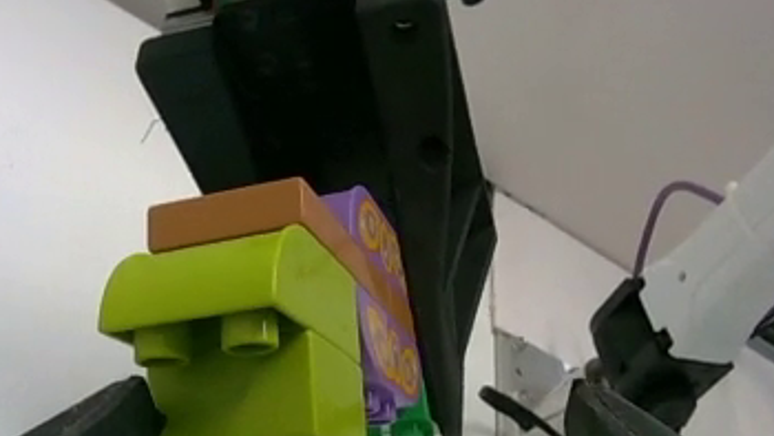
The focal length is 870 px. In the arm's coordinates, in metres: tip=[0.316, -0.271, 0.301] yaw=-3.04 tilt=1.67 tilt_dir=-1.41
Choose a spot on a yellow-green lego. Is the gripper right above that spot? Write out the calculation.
Yellow-green lego: at (242, 328)
Spot straight below the gripper: below the picture
Error right in the picture ≈ -0.024 m
Error up in the picture ≈ 0.001 m
Picture right, in the arm's axes = (cos(yaw), sin(yaw)) = (cos(-3.04), sin(-3.04)) = (-0.995, -0.101)
Picture up, in the arm's axes = (-sin(yaw), cos(yaw)) = (0.101, -0.995)
Move = error right × picture right + error up × picture up = -0.024 × (-0.995, -0.101) + 0.001 × (0.101, -0.995) = (0.024, 0.001) m
Goal = tip + move = (0.316, -0.271) + (0.024, 0.001) = (0.340, -0.270) m
Distance to move = √(0.024² + 0.001²) = 0.024 m
Lined up (within 0.02 m)? 0.024 ≥ 0.02, so no
